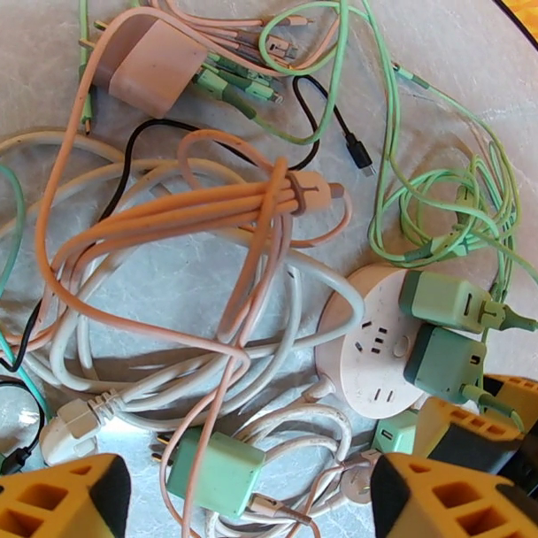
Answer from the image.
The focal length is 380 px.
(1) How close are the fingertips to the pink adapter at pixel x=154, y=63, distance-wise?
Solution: 16.3 cm
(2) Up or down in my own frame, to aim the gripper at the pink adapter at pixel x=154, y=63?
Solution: up
